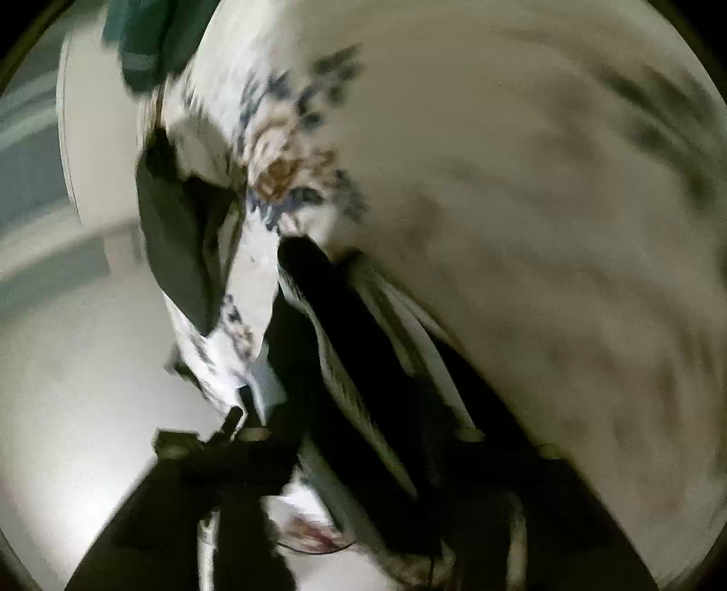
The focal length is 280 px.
> distance camera pixel (495, 88)
Answer in a sentence.
I'd estimate 7.0 cm.
> Work out how far pixel (558, 233) is from the camera's viewpoint. Tell me briefly.
Around 7.6 cm.
> Would pixel (208, 151) be farther from the viewpoint than pixel (490, 95)? Yes or no?
yes
> Estimate how far from the lens pixel (500, 260) is. Tell me briefly.
Depth: 9.5 cm.
